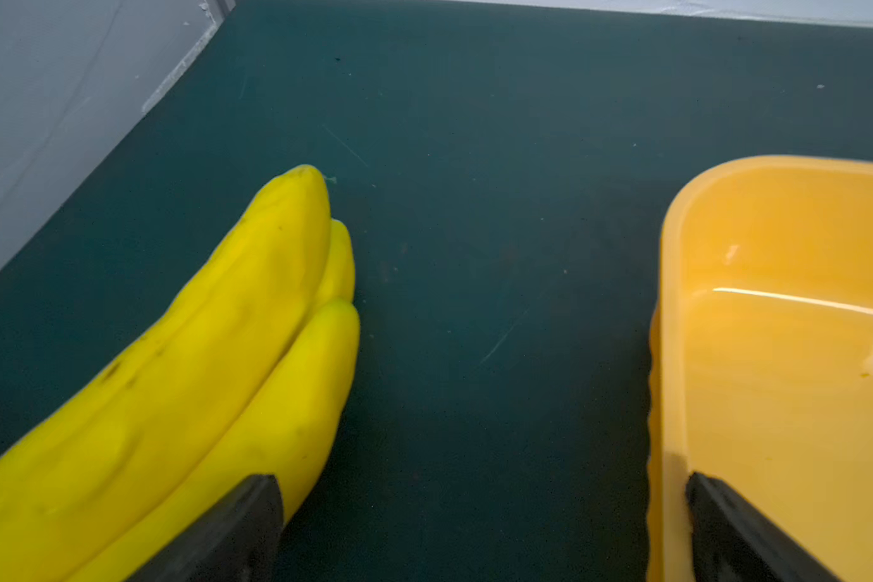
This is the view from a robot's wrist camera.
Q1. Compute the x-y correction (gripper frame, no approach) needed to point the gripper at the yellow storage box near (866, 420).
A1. right by 145 mm, down by 34 mm

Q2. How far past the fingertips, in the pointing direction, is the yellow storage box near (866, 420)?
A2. 56 mm

